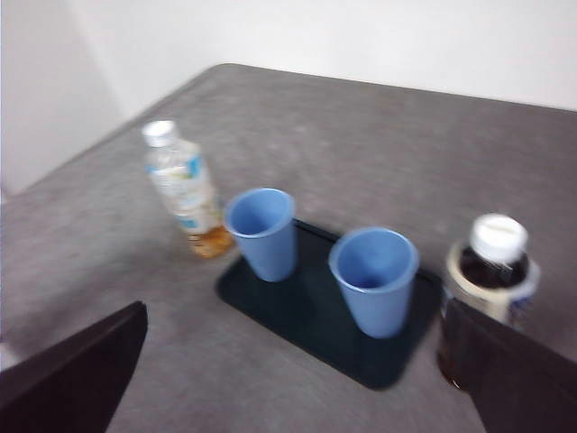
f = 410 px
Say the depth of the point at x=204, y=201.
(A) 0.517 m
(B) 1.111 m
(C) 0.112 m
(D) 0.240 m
(A)
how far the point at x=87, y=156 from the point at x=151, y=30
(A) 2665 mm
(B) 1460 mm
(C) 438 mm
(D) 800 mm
(C)
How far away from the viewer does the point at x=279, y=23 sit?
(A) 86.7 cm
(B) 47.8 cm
(A)
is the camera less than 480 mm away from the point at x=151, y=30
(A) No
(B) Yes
(A)
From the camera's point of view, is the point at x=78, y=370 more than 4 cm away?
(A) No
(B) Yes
(B)
